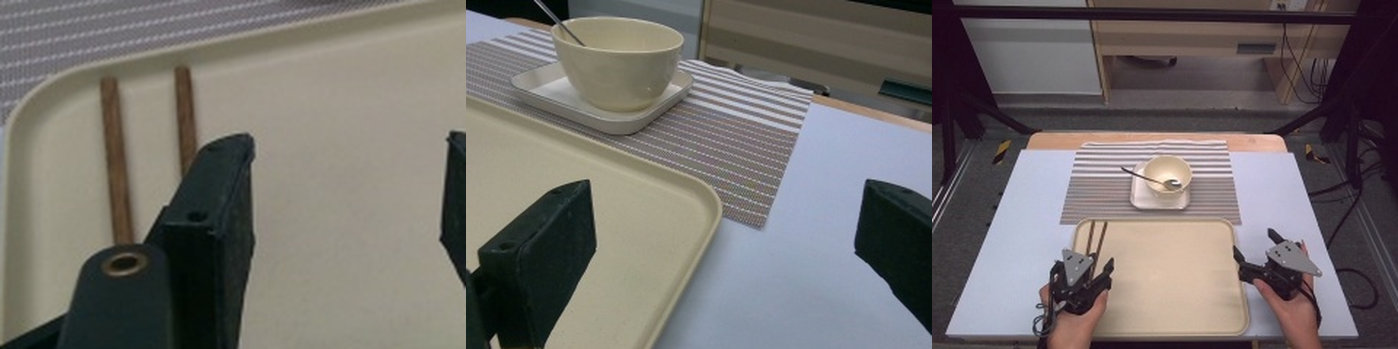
The scene depth at pixel <73, 10> is 27.1 cm.
Depth-wise, of pixel <383, 252> and pixel <311, 70>, the nearer is pixel <383, 252>.
Looking at pixel <455, 168> and pixel <18, 209>, the one further back is pixel <18, 209>.
The distance between the lens and the chopsticks near <115, 146> is 20.7 cm.
Between pixel <159, 27> and pixel <130, 125>, the nearer to the camera turns out to be pixel <130, 125>.
Taking depth into account, pixel <159, 27> and the chopsticks near <115, 146> are 8.1 cm apart.
